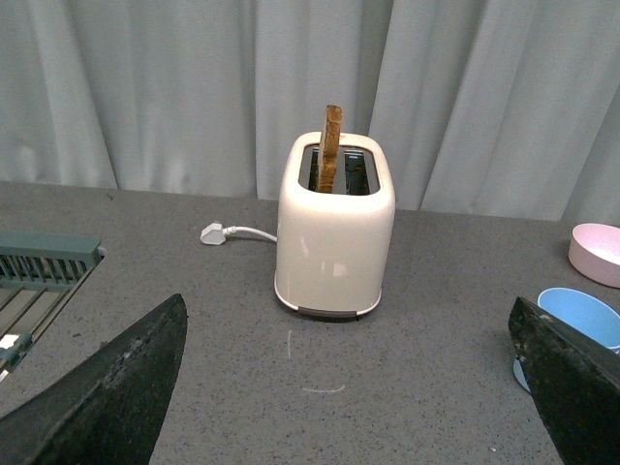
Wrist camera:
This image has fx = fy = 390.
**The spot at x=569, y=360 — depth, in inches? Roughly is fine. Leave out the unit.**
3

**Quick one: depth of the spot at x=104, y=264, in inches? Roughly is fine. Leave out the unit.**
22

**is the camera less than 20 in away from the spot at x=272, y=179**
no

**Let me know the depth of the spot at x=163, y=87. Give it in inches. Roughly is fine. Leave out the unit.**
25

**Report the depth value at the spot at x=96, y=358. Give it in inches. Roughly is fine. Leave out the unit.**
3

**distance from camera to the spot at x=166, y=355, in inches? Roughly is fine. Leave out the unit.**
3

